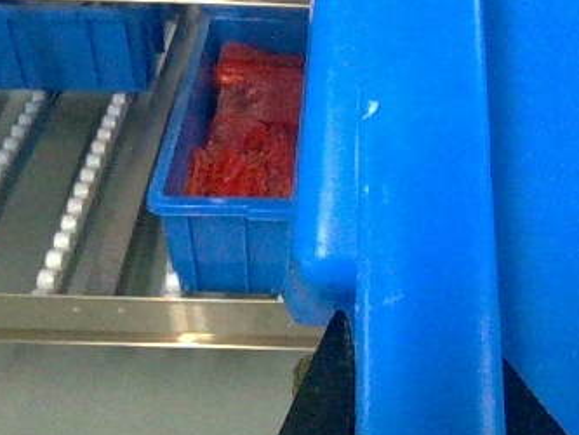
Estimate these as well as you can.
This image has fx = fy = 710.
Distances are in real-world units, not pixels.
- Euclidean point (x=66, y=307)–point (x=534, y=235): 31 inches
- measured depth of point (x=66, y=307): 37 inches
- point (x=456, y=14) camera distance: 3 inches
- which farther point (x=534, y=235) or point (x=207, y=270): Point (x=207, y=270)
